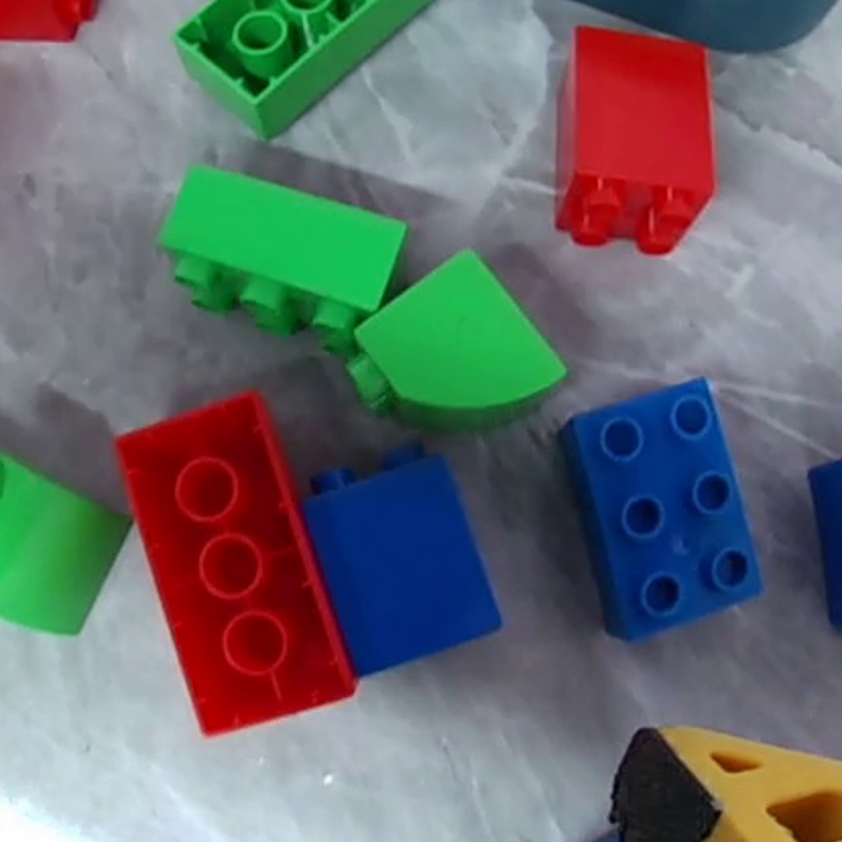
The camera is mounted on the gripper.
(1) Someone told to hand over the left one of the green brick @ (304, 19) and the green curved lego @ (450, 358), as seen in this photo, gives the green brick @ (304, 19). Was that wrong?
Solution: No.
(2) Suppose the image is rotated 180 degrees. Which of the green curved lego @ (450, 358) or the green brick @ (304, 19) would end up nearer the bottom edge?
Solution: The green brick.
